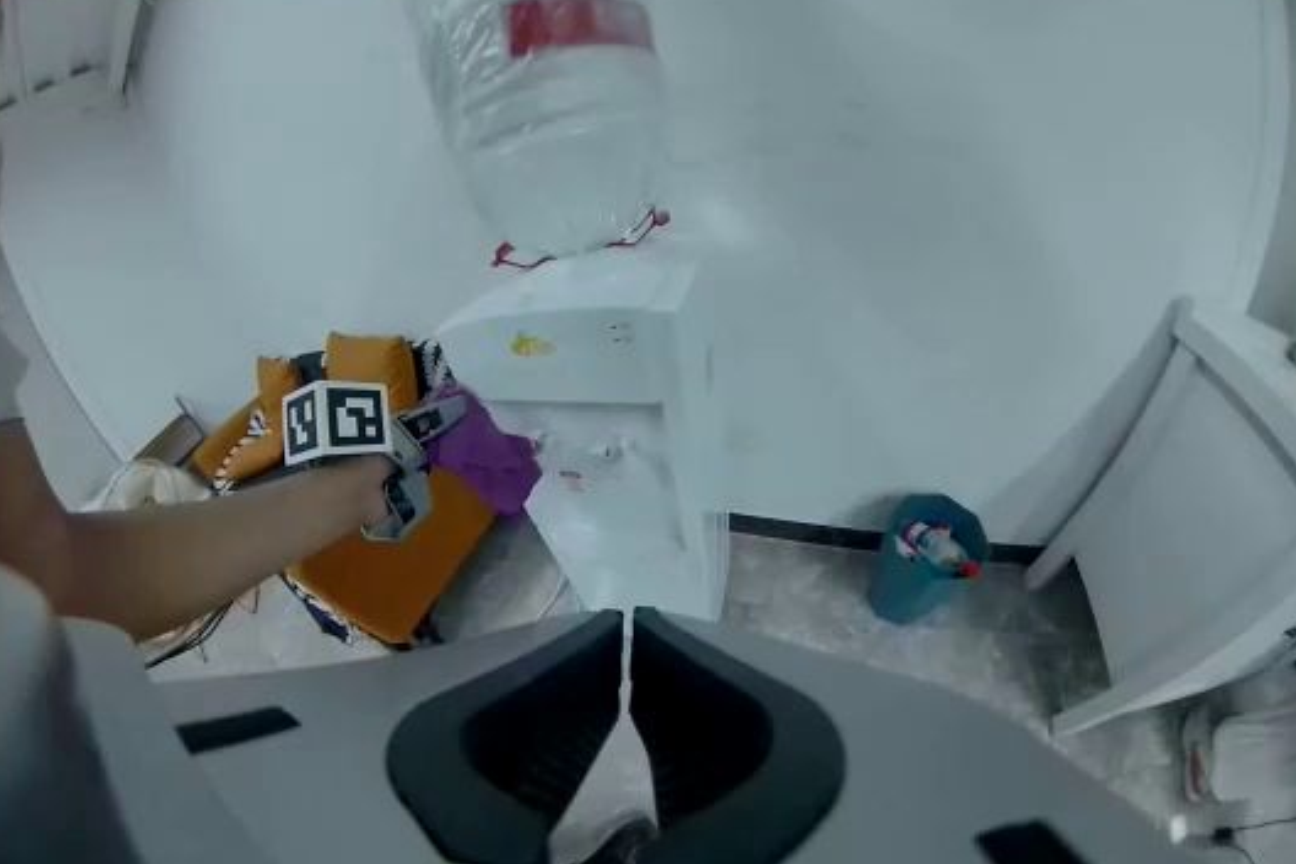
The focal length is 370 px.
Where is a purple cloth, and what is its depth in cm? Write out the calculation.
Location: (501, 470)
Opposite edges: (459, 478), (495, 428)
Size in the image = √((495 - 459)² + (478 - 428)²) = 62 px
Actual size ≈ 7.9 cm
Depth = focal length × actual size / size in the image = 370 × 7.9 / 62 = 47.1 cm
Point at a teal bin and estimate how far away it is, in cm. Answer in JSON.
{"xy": [906, 587], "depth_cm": 65.7}
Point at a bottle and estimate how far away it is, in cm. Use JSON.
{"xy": [926, 543], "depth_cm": 66.9}
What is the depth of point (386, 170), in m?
0.670
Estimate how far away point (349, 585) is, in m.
0.673
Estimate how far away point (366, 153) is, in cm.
64.9
